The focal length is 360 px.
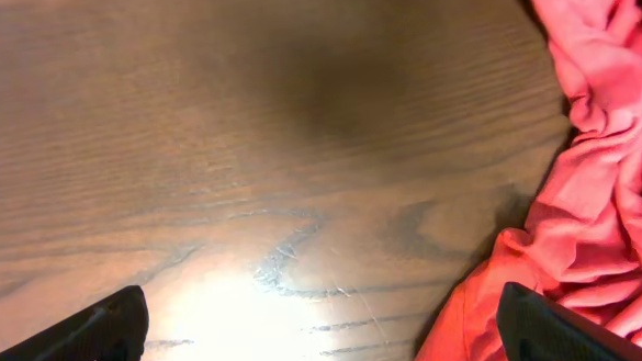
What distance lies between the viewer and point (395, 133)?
238mm

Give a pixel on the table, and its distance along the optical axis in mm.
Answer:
(246,151), 234 mm

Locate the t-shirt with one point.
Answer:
(619, 175)

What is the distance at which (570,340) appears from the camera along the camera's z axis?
69 mm

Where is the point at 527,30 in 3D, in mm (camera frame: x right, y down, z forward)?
(140, -102, 242)

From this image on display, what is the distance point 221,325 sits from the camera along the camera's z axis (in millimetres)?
232

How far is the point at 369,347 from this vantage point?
9.26 inches

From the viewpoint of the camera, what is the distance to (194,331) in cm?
23.1

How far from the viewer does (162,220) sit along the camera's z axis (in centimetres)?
23.1

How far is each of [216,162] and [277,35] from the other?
9.3 cm

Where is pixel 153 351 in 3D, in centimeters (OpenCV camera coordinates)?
(-11.0, 11.2, 23.0)

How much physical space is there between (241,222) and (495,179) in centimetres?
17.2

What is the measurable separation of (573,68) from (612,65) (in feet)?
0.08

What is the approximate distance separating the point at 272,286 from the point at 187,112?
128 mm

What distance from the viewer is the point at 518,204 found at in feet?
0.79

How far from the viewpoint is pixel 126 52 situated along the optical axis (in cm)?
23.2
